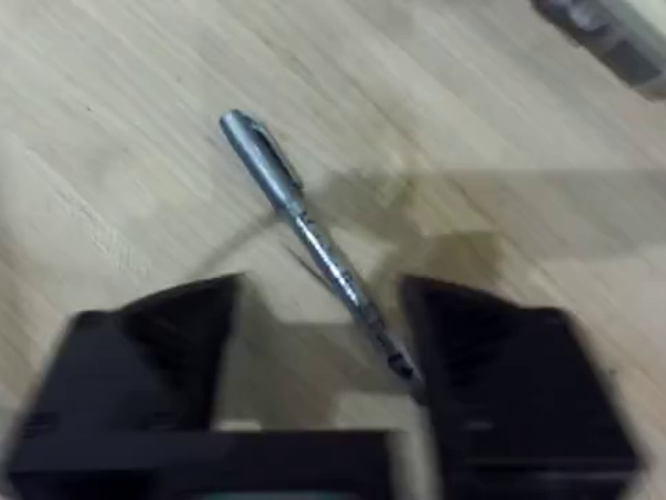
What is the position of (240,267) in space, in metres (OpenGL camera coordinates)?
(-0.039, -0.007, -0.215)

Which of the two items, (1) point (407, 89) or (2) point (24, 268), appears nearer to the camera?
(1) point (407, 89)

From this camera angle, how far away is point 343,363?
0.213 m

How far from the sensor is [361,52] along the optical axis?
20.4 centimetres

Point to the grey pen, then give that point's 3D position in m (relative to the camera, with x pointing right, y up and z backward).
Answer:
(307, 236), at (-0.011, 0.005, -0.204)

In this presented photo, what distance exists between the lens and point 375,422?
0.214m

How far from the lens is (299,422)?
0.713 ft

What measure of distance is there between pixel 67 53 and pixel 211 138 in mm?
75

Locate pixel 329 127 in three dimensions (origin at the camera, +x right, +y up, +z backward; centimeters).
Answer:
(-0.2, 5.0, -20.7)

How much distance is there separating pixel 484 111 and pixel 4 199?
211 millimetres

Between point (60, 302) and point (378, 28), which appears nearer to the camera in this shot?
point (378, 28)

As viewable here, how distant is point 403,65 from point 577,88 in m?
0.067

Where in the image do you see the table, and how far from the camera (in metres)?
(33, 127), 0.219 metres

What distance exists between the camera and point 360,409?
0.703 feet

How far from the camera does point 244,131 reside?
0.201 m

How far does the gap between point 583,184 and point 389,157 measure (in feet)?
0.248

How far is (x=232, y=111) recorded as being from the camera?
20.2cm

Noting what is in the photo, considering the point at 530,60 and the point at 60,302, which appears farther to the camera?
the point at 60,302

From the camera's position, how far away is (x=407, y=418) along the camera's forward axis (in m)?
0.213
